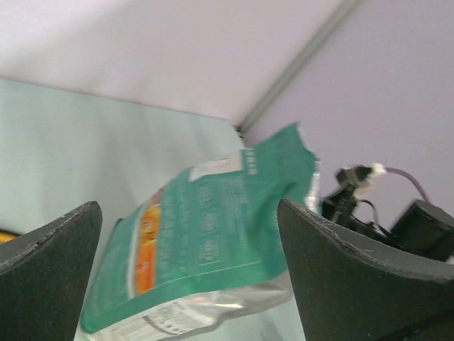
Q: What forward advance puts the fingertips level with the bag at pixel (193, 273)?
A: About 1.7 in, forward only.
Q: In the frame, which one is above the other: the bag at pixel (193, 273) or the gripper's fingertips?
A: In the frame, the gripper's fingertips are above the bag at pixel (193, 273).
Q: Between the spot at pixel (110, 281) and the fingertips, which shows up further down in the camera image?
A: In the camera image, the spot at pixel (110, 281) appears further down.
